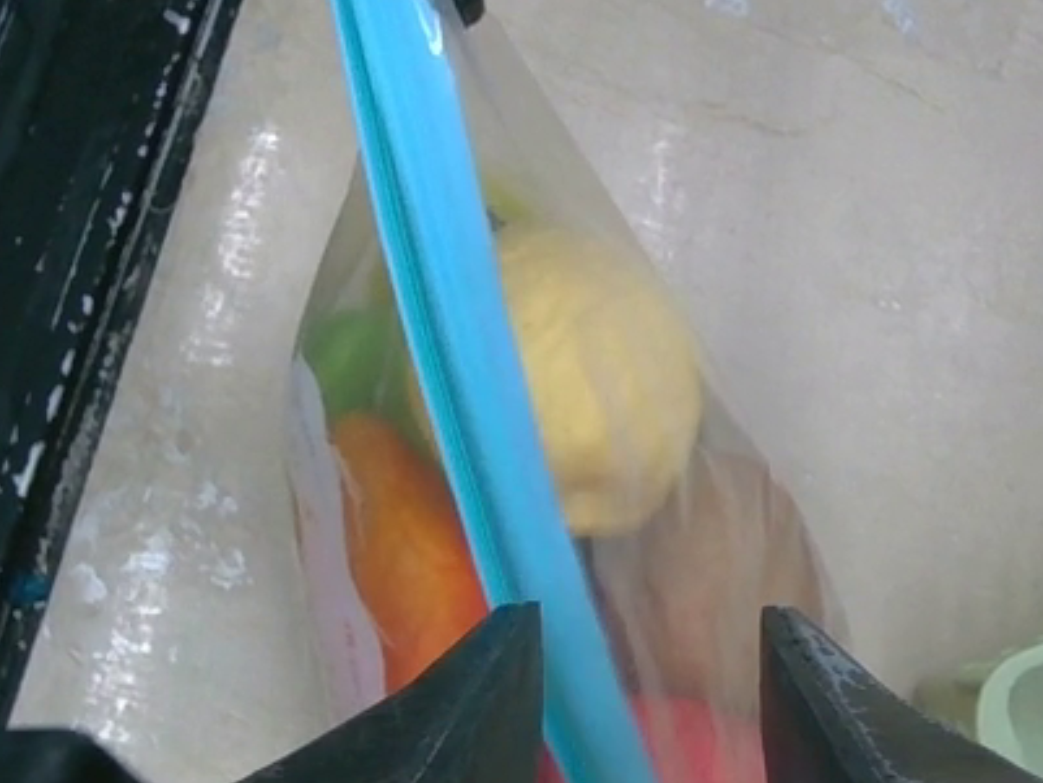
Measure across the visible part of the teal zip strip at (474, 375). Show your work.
Actual size ≈ 1.4 cm
Edge pixels: (424, 391), (521, 362)
Size in pixels = sqrt((521 - 424)^2 + (391 - 362)^2) = 101 px
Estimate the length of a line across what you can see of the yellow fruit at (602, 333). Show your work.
Actual size ≈ 7.1 cm
Edge pixels: (577, 235), (649, 515)
Size in pixels = sqrt((649 - 577)^2 + (515 - 235)^2) = 289 px
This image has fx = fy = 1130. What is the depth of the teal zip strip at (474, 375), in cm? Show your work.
Depth = focal length * actual size / size in pixels = 1130 * 1.4 / 101 = 15.7 cm
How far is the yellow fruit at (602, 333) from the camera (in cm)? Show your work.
Depth = focal length * actual size / size in pixels = 1130 * 7.1 / 289 = 27.8 cm
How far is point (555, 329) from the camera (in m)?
0.26
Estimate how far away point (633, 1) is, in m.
0.44
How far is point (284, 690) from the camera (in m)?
0.36
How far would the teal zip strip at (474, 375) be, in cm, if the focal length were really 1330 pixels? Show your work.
Depth = focal length * actual size / size in pixels = 1330 * 1.4 / 101 = 18.4 cm
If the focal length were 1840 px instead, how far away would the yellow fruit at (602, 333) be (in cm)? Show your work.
Depth = focal length * actual size / size in pixels = 1840 * 7.1 / 289 = 45.2 cm
